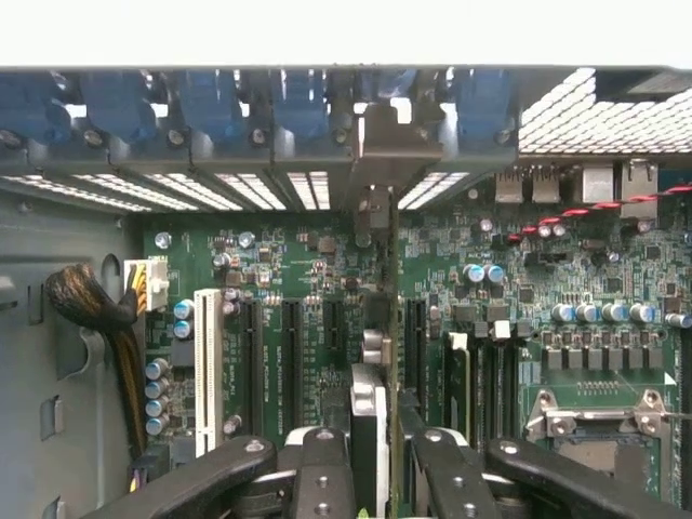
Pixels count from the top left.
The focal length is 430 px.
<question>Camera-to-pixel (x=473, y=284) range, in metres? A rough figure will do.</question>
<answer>0.22</answer>
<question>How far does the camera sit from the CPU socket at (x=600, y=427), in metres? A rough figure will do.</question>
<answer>0.21</answer>
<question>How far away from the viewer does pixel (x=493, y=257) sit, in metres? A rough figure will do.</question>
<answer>0.22</answer>
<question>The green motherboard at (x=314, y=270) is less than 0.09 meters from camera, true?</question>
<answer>No</answer>
